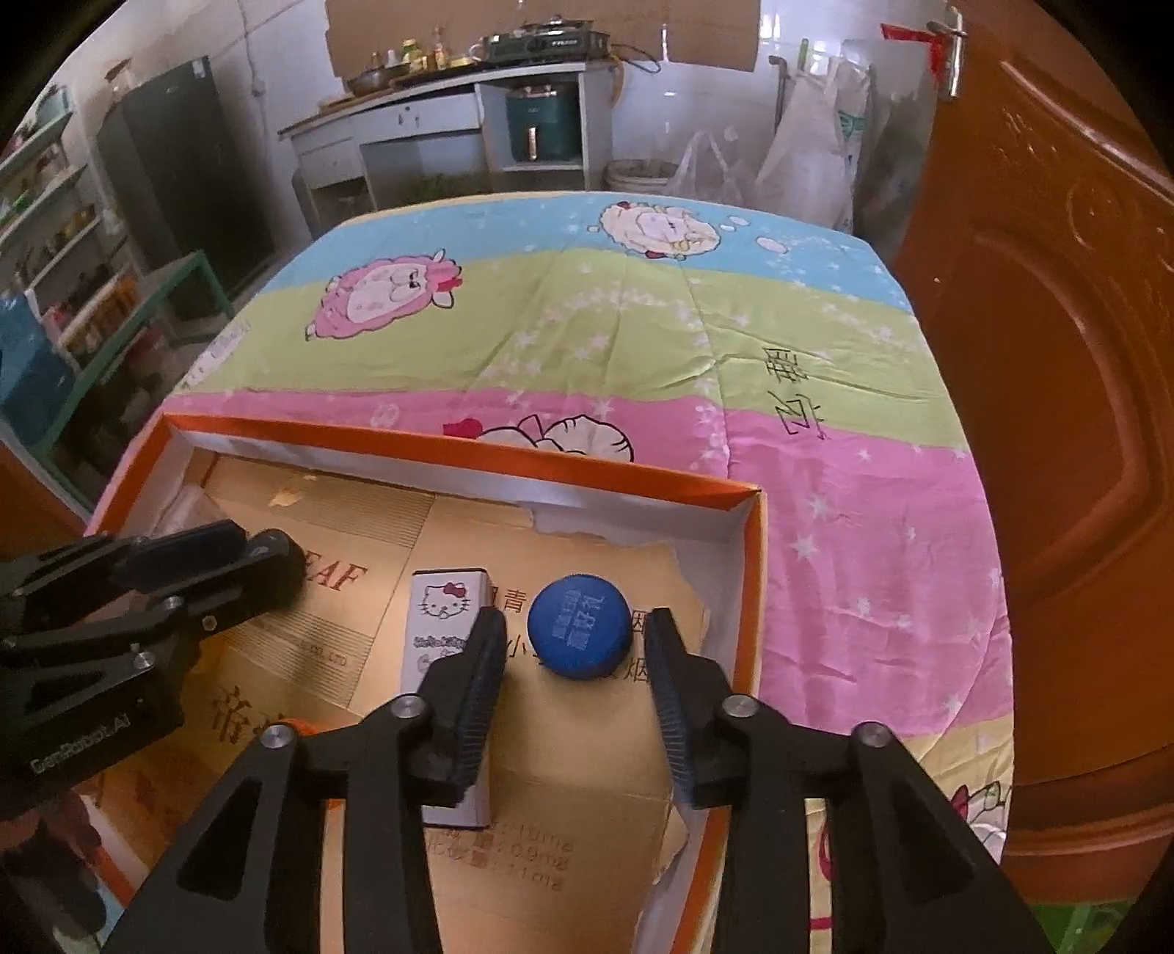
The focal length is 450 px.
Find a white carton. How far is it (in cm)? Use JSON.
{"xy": [446, 597], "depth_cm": 12.9}
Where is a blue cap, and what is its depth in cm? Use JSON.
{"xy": [580, 621], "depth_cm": 12.0}
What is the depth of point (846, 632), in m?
0.129
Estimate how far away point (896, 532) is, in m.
0.147
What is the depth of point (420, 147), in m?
1.313
